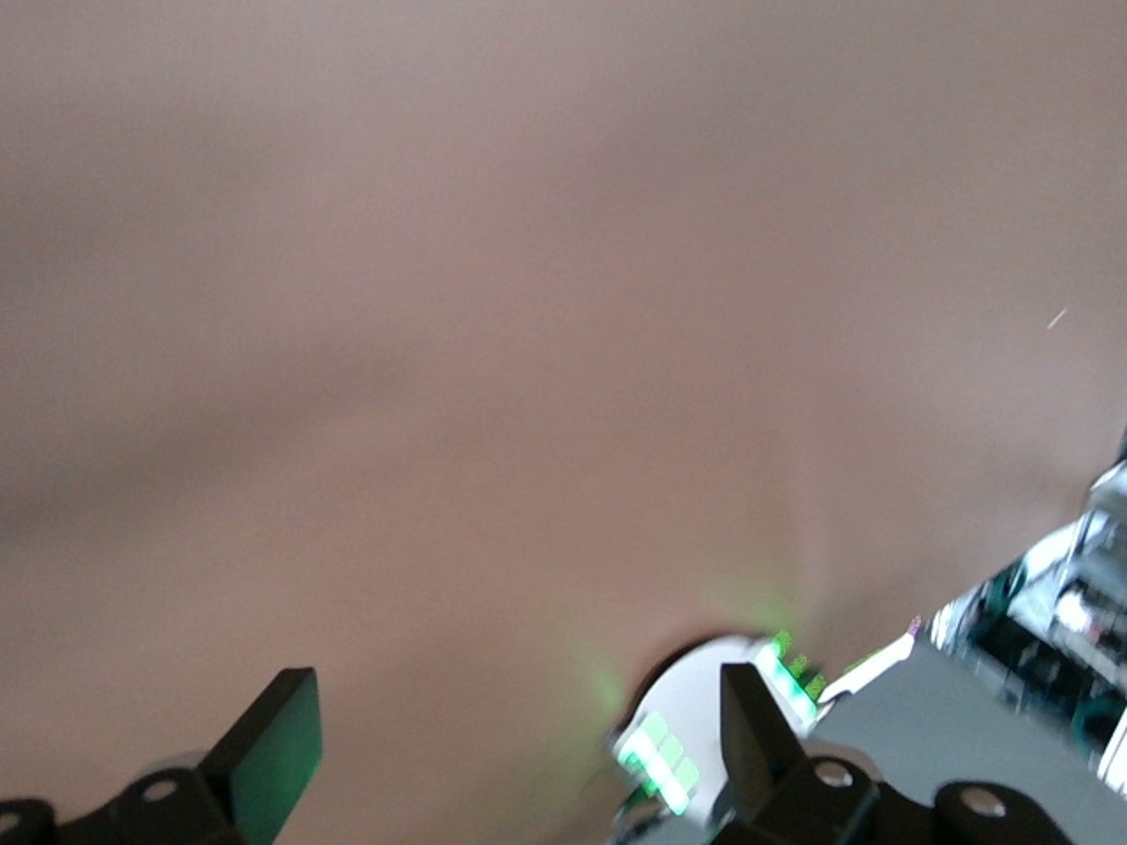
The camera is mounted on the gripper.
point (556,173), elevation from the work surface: 0.0 inches
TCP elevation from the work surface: 9.8 inches
